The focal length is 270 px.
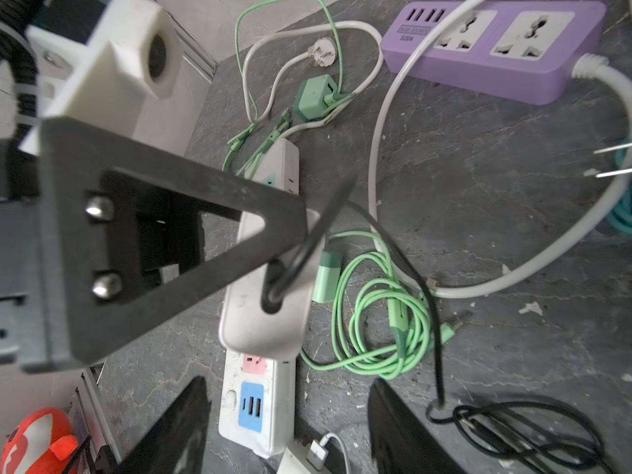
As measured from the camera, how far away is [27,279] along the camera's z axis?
63 mm

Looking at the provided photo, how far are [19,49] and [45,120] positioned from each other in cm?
8.0

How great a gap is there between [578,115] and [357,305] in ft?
0.647

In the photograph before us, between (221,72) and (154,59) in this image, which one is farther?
(221,72)

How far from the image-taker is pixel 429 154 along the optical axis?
0.825ft

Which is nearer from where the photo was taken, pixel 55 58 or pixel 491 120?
pixel 55 58

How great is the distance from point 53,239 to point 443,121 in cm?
28.2

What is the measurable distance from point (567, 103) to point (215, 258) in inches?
10.25

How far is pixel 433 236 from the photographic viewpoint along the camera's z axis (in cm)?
22.9

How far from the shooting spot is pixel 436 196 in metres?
0.237

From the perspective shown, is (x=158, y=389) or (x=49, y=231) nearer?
(x=49, y=231)

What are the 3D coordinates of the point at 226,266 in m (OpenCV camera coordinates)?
(-0.030, 0.009, 0.084)

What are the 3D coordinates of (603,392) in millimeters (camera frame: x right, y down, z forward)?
(152, 77, 159)

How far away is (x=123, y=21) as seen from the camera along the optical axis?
105 millimetres

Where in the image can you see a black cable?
(434, 328)

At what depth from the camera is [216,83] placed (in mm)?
576

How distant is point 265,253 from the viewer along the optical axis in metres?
0.088

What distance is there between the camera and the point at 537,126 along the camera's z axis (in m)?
0.213
